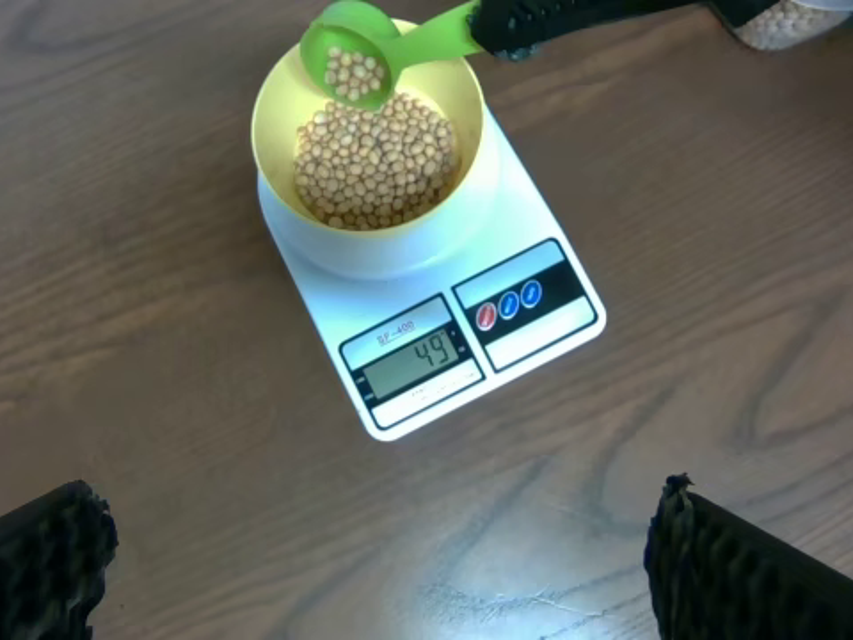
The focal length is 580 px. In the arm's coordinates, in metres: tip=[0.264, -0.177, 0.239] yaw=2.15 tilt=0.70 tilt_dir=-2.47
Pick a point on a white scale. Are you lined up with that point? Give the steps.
White scale: at (434, 335)
Spot straight below the gripper: (415, 478)
Gap right in the picture ~ 0.012 m
Gap up in the picture ~ 0.080 m
Picture right, in the arm's axes = (cos(yaw), sin(yaw)) = (cos(2.15), sin(2.15)) = (-0.547, 0.837)
Picture up, in the arm's axes = (-sin(yaw), cos(yaw)) = (-0.837, -0.547)
Move = gap right * picture right + gap up * picture up = 0.012 * (-0.547, 0.837) + 0.080 * (-0.837, -0.547) = (-0.074, -0.034) m
New position = tip + move = (0.264, -0.177) + (-0.074, -0.034) = (0.190, -0.211) m
Distance to move = sqrt((-0.074)**2 + (-0.034)**2) = 0.081 m
Lined up (within 0.02 m)? 0.081 >= 0.02, so no
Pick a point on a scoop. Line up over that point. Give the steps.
Scoop: at (418, 47)
Spot straight below the gripper: (415, 478)
Gap right in the picture ~ 0.006 m
Gap up in the picture ~ 0.170 m
Picture right, in the arm's axes = (cos(yaw), sin(yaw)) = (cos(2.15), sin(2.15)) = (-0.547, 0.837)
Picture up, in the arm's axes = (-sin(yaw), cos(yaw)) = (-0.837, -0.547)
Move = gap right * picture right + gap up * picture up = 0.006 * (-0.547, 0.837) + 0.170 * (-0.837, -0.547) = (-0.146, -0.088) m
New position = tip + move = (0.264, -0.177) + (-0.146, -0.088) = (0.118, -0.265) m
Distance to move = sqrt((-0.146)**2 + (-0.088)**2) = 0.170 m
Lined up already (within 0.02 m)? 0.170 >= 0.02, so no
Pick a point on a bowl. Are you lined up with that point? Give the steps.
Bowl: at (382, 255)
Spot straight below the gripper: (415, 478)
Gap right in the picture ~ -0.015 m
Gap up in the picture ~ 0.117 m
Picture right, in the arm's axes = (cos(yaw), sin(yaw)) = (cos(2.15), sin(2.15)) = (-0.547, 0.837)
Picture up, in the arm's axes = (-sin(yaw), cos(yaw)) = (-0.837, -0.547)
Move = gap right * picture right + gap up * picture up = -0.015 * (-0.547, 0.837) + 0.117 * (-0.837, -0.547) = (-0.090, -0.077) m
New position = tip + move = (0.264, -0.177) + (-0.090, -0.077) = (0.174, -0.254) m
Distance to move = sqrt((-0.090)**2 + (-0.077)**2) = 0.118 m
Lined up (within 0.02 m)? 0.118 >= 0.02, so no
